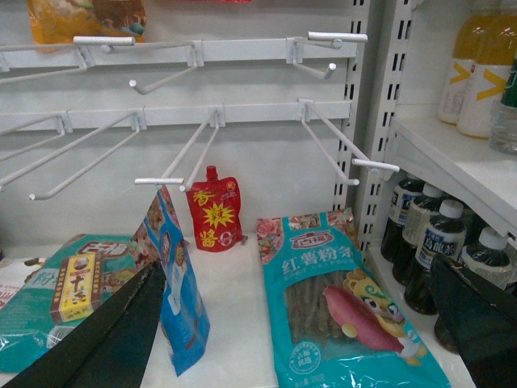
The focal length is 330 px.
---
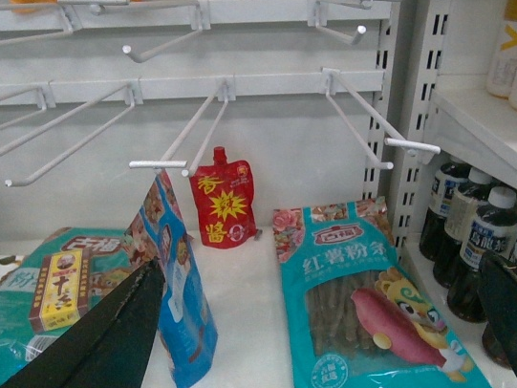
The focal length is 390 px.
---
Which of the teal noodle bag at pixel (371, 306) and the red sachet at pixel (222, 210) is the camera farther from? the red sachet
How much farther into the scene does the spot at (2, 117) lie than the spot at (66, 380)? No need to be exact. about 52 cm
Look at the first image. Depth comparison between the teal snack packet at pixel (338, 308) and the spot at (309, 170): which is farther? the spot at (309, 170)
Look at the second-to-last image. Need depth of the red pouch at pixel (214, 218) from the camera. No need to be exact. about 61 cm
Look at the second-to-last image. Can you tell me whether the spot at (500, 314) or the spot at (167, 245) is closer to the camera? the spot at (500, 314)
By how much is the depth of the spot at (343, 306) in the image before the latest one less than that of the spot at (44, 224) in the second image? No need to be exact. 24 cm
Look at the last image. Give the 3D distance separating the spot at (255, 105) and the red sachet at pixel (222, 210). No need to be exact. about 17 cm
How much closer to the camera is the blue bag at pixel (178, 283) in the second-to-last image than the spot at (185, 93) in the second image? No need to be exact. 15 cm
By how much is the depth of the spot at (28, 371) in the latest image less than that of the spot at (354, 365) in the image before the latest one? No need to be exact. 32 cm
